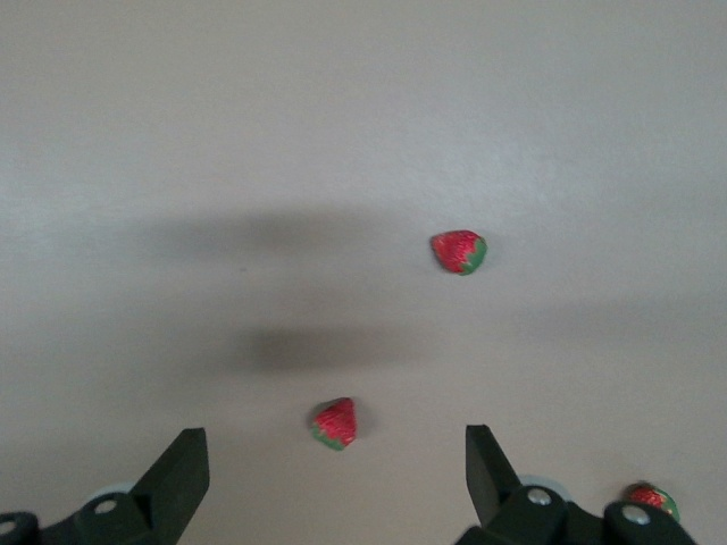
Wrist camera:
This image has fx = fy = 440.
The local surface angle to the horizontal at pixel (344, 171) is 0 degrees.
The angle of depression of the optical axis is 82 degrees.
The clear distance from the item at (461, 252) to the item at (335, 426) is 0.125 m.
